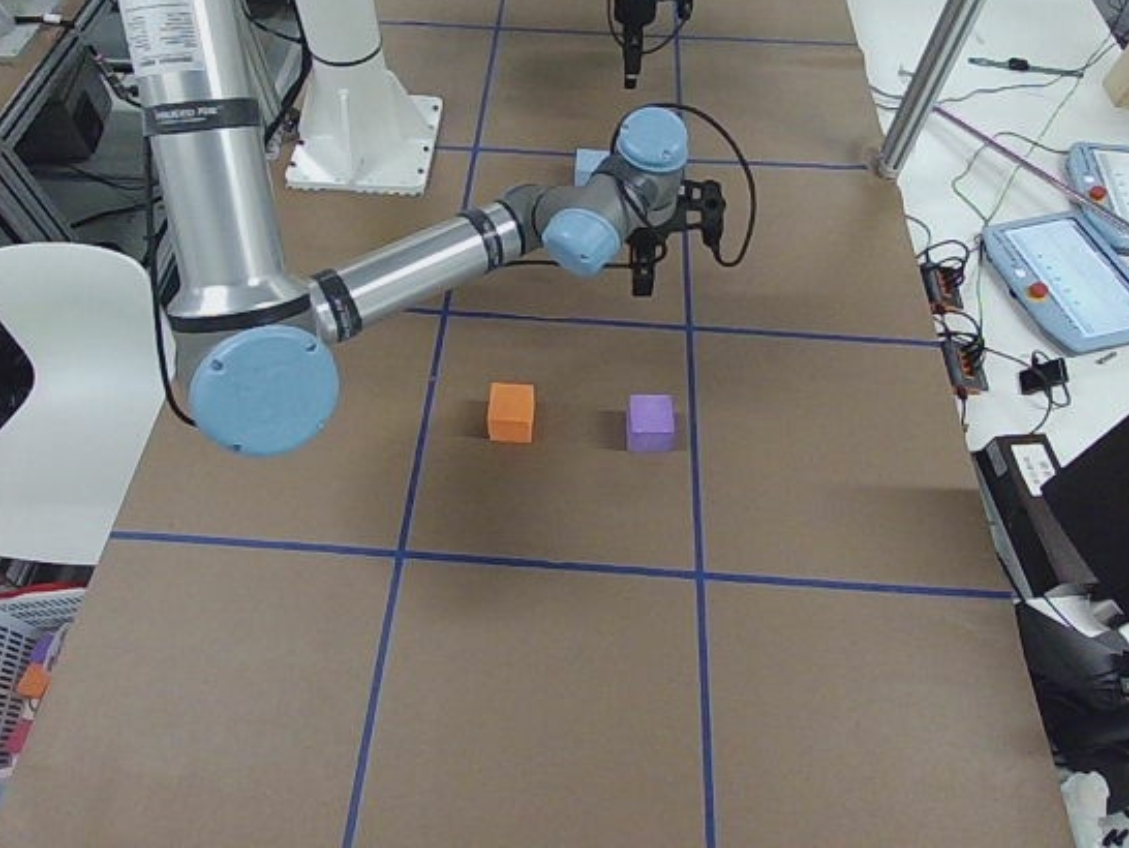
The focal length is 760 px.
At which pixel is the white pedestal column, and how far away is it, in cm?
(358, 125), 136.4 cm
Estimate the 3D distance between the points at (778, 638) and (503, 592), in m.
0.351
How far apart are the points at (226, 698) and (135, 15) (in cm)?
76.1
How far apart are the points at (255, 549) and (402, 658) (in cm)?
25.3
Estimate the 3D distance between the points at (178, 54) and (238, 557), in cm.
68.5
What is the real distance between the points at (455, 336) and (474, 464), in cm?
23.1
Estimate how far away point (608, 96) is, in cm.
157.1
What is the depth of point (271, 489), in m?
1.071
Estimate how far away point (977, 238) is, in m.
1.479
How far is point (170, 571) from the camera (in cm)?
100.5
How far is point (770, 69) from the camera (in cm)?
162.5
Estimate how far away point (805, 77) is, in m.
1.617
